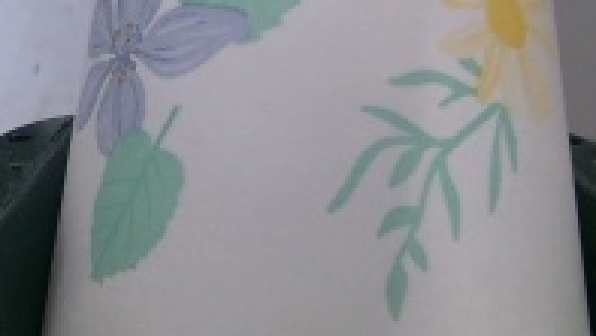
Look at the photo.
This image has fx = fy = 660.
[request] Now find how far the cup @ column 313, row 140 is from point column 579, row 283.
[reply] 3.7 centimetres
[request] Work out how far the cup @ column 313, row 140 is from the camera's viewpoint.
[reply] 6.6 centimetres
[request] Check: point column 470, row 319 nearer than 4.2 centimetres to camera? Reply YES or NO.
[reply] NO
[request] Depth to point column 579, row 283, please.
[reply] 7.9 centimetres
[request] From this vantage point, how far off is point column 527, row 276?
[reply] 7.1 centimetres
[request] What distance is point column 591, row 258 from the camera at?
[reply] 8.7 centimetres
